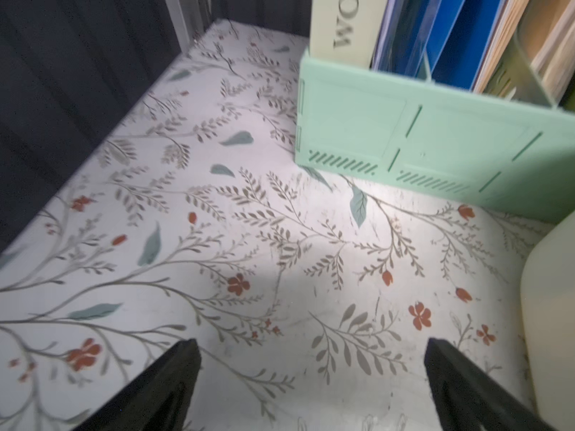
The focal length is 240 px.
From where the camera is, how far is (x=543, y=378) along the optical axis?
122 mm

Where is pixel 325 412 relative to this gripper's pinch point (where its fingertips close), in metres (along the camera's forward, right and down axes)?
(0.039, 0.013, 0.053)

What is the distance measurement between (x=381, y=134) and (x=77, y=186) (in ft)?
0.791

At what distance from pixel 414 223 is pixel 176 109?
0.253m

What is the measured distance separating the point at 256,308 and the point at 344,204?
0.104 metres

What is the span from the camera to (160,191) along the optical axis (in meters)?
0.207

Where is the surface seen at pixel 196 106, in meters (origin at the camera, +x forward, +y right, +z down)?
(0.261, -0.094, -0.106)

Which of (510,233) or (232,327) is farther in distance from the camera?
(510,233)

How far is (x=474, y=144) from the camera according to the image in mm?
161

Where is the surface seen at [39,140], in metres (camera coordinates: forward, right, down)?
(0.235, -0.218, -0.062)

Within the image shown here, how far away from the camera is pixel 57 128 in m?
0.247

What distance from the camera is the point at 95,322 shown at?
0.158m

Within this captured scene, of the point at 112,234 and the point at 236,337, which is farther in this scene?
the point at 112,234

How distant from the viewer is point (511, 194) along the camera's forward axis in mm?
184

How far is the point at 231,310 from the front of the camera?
0.161 metres

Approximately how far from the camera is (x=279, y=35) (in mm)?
342

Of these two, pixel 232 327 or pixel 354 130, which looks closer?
pixel 232 327

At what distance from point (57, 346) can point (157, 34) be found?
353mm

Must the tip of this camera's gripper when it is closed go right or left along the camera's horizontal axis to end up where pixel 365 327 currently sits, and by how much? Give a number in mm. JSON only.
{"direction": "right", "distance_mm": 43}

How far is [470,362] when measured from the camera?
0.242ft

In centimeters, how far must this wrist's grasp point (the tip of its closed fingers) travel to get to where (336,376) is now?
6.6

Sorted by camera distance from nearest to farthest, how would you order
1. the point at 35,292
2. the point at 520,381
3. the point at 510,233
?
the point at 520,381, the point at 35,292, the point at 510,233

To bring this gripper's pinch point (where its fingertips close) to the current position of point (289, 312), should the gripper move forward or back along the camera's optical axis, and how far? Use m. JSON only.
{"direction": "forward", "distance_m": 0.066}

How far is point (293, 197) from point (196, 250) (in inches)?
3.31

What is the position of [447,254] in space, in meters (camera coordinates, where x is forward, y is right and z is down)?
(0.182, 0.128, 0.029)

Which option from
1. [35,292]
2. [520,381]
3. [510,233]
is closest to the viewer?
[520,381]

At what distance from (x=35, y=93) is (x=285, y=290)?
0.867 ft
